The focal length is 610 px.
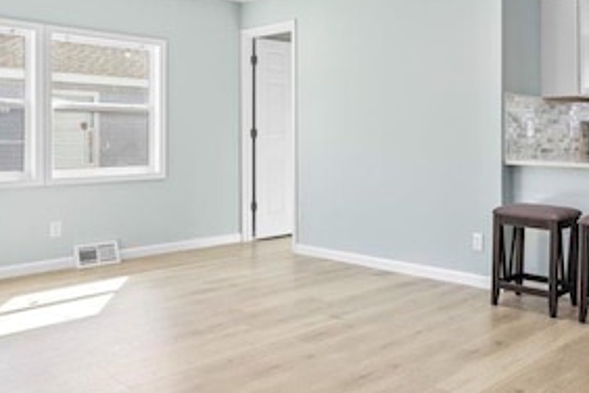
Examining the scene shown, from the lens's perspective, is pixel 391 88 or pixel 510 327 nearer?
pixel 510 327

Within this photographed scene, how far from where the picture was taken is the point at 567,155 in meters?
5.09

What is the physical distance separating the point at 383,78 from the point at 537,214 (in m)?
1.92

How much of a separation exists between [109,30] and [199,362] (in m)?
3.58

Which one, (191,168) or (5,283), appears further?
(191,168)

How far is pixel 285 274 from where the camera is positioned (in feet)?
16.7

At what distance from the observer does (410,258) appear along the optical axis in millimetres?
4919

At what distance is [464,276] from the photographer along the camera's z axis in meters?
4.49

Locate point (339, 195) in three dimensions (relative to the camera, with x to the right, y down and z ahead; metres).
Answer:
(0.44, -0.02, 5.55)

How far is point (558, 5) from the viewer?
14.5 ft

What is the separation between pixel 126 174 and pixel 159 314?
2.18 m

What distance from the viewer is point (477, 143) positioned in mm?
4351

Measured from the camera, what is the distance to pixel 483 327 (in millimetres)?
3515

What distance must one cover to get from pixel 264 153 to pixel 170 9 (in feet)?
5.71

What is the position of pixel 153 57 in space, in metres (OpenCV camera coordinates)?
(-1.28, -1.34, 6.10)

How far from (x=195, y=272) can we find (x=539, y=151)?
2.97m

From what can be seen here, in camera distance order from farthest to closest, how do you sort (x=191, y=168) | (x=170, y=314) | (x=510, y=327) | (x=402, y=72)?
(x=191, y=168) > (x=402, y=72) > (x=170, y=314) > (x=510, y=327)

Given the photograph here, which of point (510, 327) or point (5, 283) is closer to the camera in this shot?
point (510, 327)

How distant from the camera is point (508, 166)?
13.9 feet

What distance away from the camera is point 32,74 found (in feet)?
17.8

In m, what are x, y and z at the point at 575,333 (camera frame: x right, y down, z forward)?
(1.61, 0.78, 3.31)

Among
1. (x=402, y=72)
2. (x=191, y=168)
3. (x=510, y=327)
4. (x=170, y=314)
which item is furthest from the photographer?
(x=191, y=168)

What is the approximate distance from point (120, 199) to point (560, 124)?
13.1ft
